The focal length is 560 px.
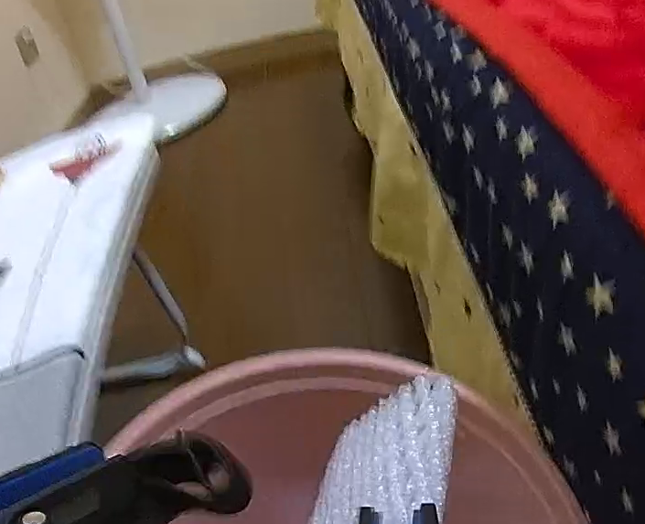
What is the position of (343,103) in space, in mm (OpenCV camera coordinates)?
(41, -368, 1267)

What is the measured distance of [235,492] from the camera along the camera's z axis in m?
0.170

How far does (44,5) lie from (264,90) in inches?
25.74

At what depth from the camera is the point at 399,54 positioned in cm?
40.7

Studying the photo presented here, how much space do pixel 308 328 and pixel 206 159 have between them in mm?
554

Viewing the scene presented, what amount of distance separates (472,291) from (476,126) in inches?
3.65

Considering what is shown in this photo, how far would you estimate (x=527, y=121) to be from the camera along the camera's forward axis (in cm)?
21.2

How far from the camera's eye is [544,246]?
0.192 m

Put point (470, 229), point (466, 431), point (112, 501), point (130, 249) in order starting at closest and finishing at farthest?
point (112, 501), point (466, 431), point (470, 229), point (130, 249)

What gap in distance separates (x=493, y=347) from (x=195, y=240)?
0.765 m

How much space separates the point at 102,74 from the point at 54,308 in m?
1.360

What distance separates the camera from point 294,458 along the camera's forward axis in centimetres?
29.9

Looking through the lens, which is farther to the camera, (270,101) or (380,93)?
(270,101)

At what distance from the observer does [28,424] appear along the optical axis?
0.278m

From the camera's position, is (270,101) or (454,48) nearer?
(454,48)

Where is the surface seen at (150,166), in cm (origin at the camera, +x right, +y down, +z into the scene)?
(-15.2, -8.9, 48.0)

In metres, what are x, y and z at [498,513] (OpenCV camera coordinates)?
(0.083, 0.118, 0.238)

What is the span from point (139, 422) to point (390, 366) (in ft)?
0.424

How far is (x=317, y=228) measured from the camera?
3.094 feet

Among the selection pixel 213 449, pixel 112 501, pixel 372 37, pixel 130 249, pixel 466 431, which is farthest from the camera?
pixel 372 37

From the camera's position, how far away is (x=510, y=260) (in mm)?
227

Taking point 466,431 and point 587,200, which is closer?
point 587,200

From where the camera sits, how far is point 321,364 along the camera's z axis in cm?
27.5
